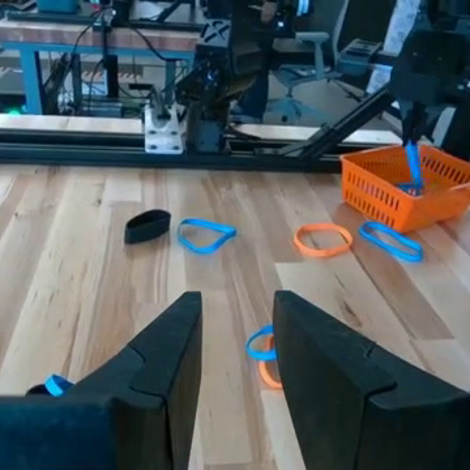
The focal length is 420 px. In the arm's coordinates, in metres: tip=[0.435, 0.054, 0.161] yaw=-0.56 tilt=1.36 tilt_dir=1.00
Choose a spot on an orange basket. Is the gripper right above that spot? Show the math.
Orange basket: at (417, 210)
Spot straight below the gripper: below the picture
Error right in the picture ≈ 0.224 m
Error up in the picture ≈ 0.315 m
Picture right, in the arm's axes = (cos(yaw), sin(yaw)) = (cos(-0.56), sin(-0.56)) = (0.847, -0.531)
Picture up, in the arm's axes = (-sin(yaw), cos(yaw)) = (0.531, 0.847)
Move = error right · picture right + error up · picture up = 0.224 · (0.847, -0.531) + 0.315 · (0.531, 0.847) = (0.357, 0.148) m
New position = tip + move = (0.435, 0.054) + (0.357, 0.148) = (0.792, 0.202) m
Length of the move = √(0.357² + 0.148²) = 0.386 m
Lined up (within 0.02 m)? 0.386 ≥ 0.02, so no
